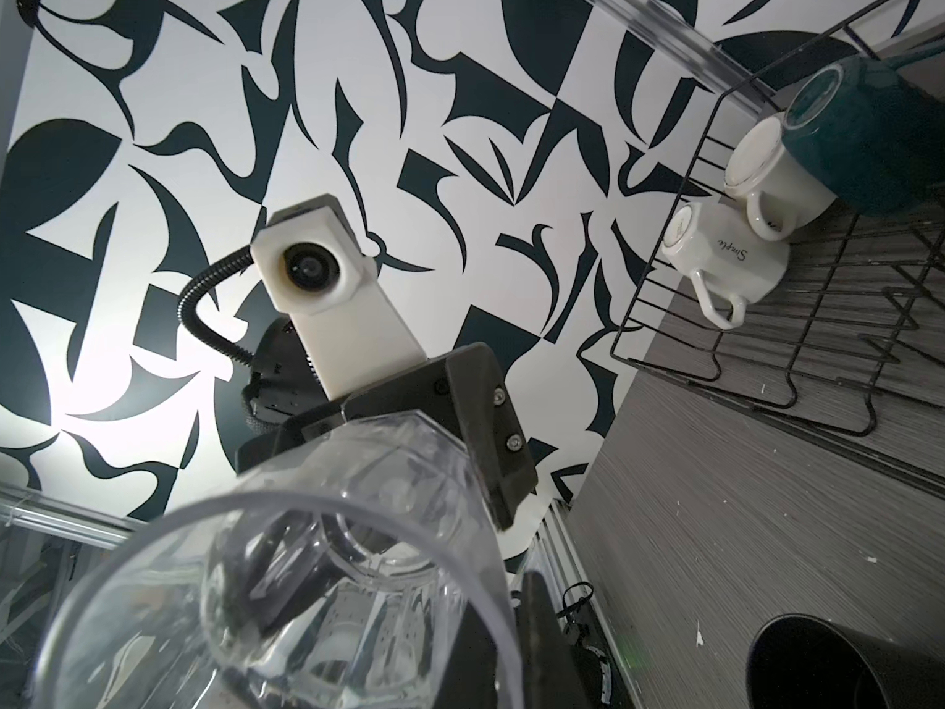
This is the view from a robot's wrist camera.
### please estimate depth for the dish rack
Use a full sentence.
Measured from the camera, the dish rack is 12.2 in away.

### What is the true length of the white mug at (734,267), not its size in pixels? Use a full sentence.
The true length of the white mug at (734,267), not its pixel size, is 4.8 in.

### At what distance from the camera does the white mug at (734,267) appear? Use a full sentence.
Along the camera's viewing axis, the white mug at (734,267) is 16.9 in out.

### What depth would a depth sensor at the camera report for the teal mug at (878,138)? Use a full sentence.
The teal mug at (878,138) has a depth from the camera of 11.9 in.

